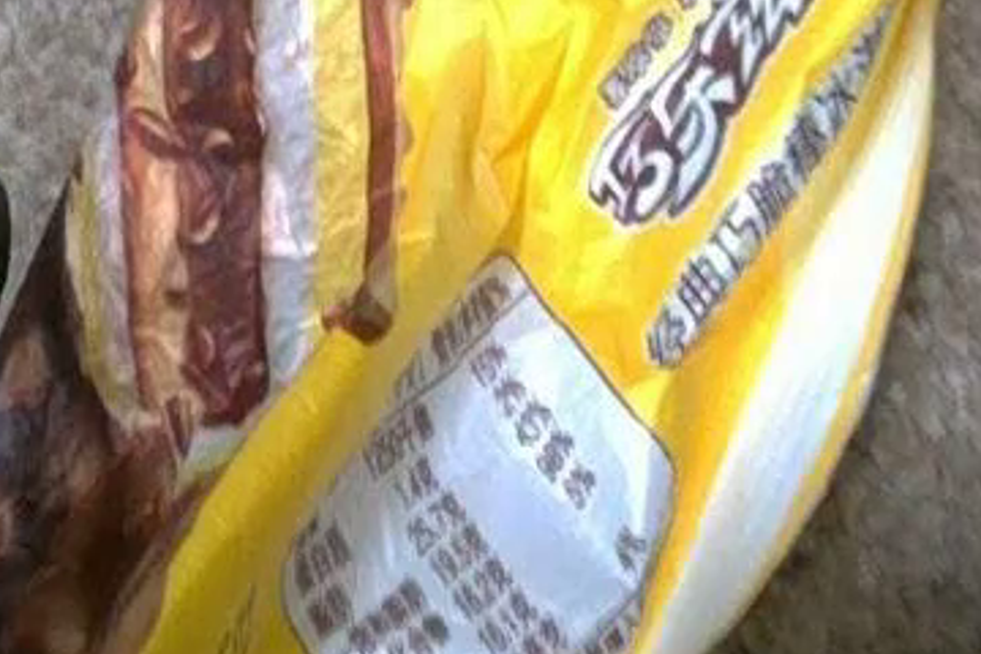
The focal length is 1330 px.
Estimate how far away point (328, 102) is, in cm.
12.0
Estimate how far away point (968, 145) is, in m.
0.141
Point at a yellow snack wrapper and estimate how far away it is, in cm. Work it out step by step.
Position in the image: (532, 113)
Edges: (116, 102), (859, 416)
Size in the image = √((859 − 116)² + (416 − 102)²) = 807 px
True size ≈ 7.2 cm
Distance = focal length × true size ÷ size in the image = 1330 × 7.2 ÷ 807 = 11.9 cm
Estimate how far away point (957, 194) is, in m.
0.139
